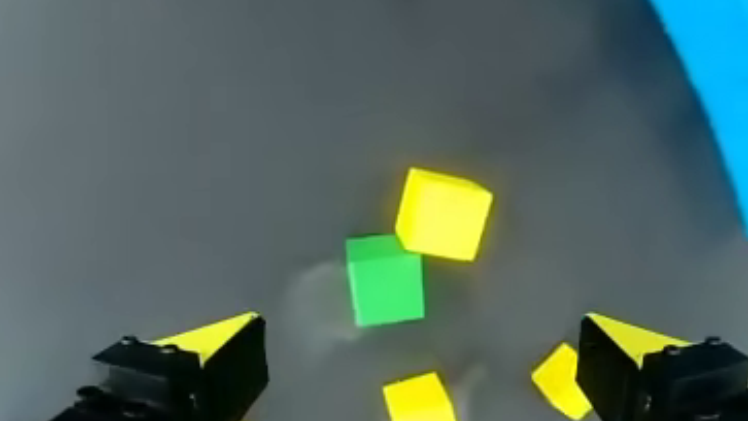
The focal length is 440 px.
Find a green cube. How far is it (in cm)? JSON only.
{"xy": [386, 279], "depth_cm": 17.1}
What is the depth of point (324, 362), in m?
0.196
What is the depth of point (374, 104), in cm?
18.6
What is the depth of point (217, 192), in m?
0.175
